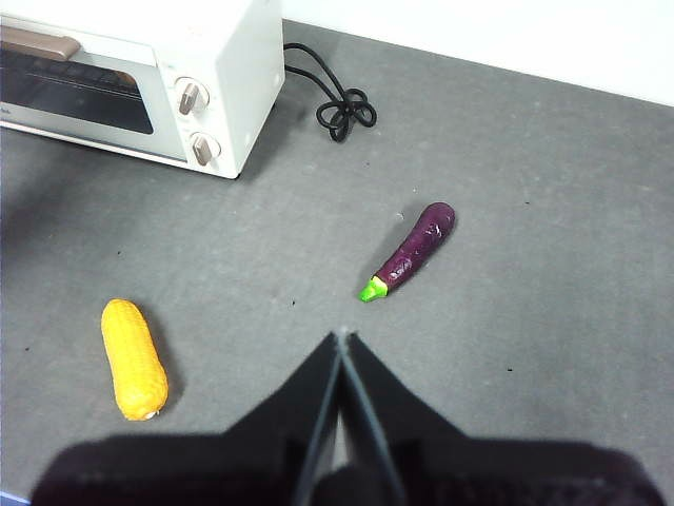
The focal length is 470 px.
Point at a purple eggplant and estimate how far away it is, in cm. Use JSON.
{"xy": [414, 250], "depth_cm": 54.8}
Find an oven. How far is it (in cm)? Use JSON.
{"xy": [158, 42], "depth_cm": 45.6}
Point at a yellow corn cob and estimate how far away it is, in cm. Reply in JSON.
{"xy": [133, 358], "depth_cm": 45.4}
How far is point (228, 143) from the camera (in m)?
0.546
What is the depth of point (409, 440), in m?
0.073
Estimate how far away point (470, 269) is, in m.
0.581
